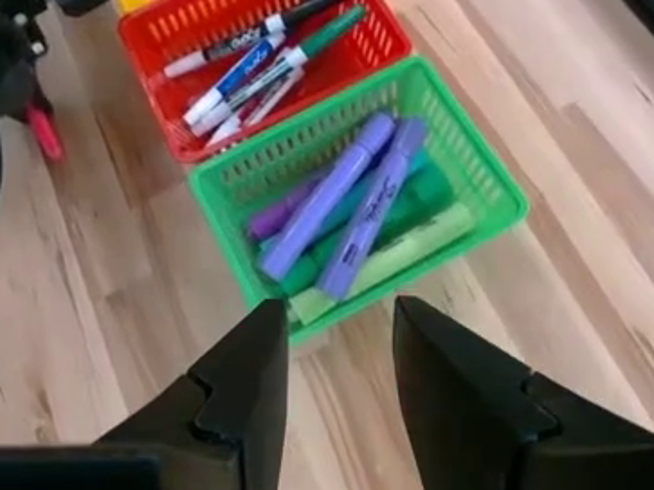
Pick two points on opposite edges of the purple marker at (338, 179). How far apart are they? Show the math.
Actual size ≈ 11.7 cm
Edges: (267, 274), (388, 115)
Size in pixels = √((388 − 267)² + (274 − 115)²) = 200 px
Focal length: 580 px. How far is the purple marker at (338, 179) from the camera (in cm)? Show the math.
Distance = focal length × actual size ÷ size in pixels = 580 × 11.7 ÷ 200 = 33.9 cm
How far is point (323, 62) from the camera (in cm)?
40.2
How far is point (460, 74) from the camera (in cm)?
39.0
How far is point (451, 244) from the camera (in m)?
0.327
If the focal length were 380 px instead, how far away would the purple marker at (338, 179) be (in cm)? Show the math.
Distance = focal length × actual size ÷ size in pixels = 380 × 11.7 ÷ 200 = 22.2 cm
